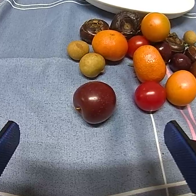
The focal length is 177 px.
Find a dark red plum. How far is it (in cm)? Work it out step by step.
Pixel: (94, 102)
Opposite edges: (83, 84), (108, 118)
Size in the image = √((108 − 83)² + (118 − 84)²) = 42 px
Physical size ≈ 3.7 cm
Depth = focal length × physical size ÷ size in the image = 177 × 3.7 ÷ 42 = 15.6 cm
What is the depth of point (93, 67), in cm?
18.9
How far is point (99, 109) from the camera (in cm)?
14.7
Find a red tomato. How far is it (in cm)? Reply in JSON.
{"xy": [150, 96], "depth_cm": 16.2}
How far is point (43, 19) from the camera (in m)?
0.273
